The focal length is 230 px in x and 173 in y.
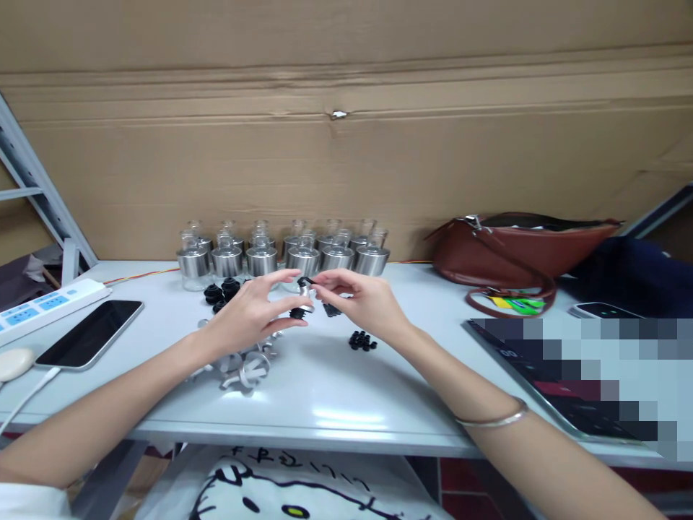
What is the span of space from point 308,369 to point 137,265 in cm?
49.7

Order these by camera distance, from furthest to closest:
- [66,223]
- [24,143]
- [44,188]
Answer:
[66,223] → [44,188] → [24,143]

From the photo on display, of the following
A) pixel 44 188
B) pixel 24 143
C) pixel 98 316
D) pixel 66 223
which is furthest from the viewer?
pixel 98 316

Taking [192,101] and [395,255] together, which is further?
[395,255]

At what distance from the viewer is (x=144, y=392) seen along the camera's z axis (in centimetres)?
15.9

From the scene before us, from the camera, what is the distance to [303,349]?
31.0 cm

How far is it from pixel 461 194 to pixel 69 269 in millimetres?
834

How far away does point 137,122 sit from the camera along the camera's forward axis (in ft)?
0.869

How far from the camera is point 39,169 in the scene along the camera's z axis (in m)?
0.234

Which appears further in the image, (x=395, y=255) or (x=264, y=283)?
(x=395, y=255)

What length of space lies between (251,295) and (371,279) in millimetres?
130

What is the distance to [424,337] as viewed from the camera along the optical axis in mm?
280

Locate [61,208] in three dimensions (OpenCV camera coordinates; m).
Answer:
(-0.553, -0.141, 0.281)

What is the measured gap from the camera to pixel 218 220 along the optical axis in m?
0.421

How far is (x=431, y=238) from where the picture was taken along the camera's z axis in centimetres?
55.6

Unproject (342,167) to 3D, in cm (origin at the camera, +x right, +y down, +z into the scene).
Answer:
(-1.2, -22.3, 44.3)

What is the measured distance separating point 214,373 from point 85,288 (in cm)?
32.0

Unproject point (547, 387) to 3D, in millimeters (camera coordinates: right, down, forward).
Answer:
(200, 184, 355)

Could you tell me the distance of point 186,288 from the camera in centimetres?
36.5

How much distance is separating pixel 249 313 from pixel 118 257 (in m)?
0.499

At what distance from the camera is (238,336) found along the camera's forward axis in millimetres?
209

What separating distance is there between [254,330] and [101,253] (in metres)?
0.531

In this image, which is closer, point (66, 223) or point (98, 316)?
point (66, 223)
